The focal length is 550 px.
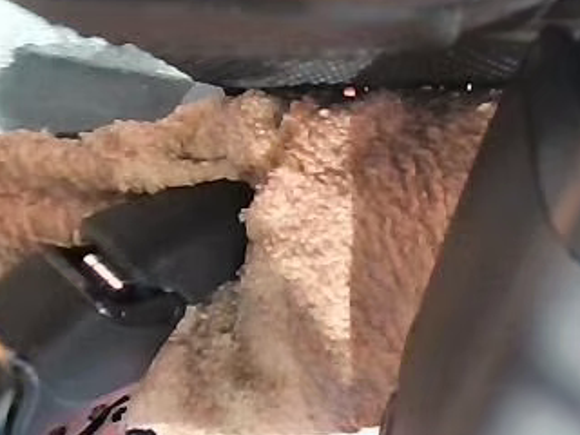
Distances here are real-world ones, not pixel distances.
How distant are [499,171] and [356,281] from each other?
39 mm

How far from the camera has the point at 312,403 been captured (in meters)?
0.10

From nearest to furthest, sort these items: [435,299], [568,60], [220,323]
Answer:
1. [568,60]
2. [435,299]
3. [220,323]

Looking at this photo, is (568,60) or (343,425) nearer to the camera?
(568,60)

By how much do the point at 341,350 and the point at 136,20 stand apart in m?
0.06

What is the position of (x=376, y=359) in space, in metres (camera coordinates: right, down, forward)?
(0.015, 0.025, 0.095)

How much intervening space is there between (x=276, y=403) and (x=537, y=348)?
0.190 feet

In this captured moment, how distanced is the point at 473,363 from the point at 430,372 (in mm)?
11

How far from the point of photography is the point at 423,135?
0.294ft

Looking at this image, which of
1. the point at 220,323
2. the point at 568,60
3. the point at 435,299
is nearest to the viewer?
the point at 568,60

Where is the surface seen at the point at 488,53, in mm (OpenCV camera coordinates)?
(27, -23, 73)

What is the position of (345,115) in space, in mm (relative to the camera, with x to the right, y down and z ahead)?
(10, -18, 95)

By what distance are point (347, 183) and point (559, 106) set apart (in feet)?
0.14

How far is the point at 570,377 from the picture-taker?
0.201 ft

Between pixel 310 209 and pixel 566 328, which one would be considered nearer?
pixel 566 328

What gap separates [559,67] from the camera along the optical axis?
58 millimetres

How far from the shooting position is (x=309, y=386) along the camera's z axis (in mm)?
102

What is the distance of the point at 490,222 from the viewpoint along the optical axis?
0.220 ft

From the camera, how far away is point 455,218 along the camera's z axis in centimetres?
7.8

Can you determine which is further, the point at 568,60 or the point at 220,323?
the point at 220,323

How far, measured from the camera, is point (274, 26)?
6.7 centimetres

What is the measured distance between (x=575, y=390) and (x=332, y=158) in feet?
0.18

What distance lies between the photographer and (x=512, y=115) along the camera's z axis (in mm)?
64
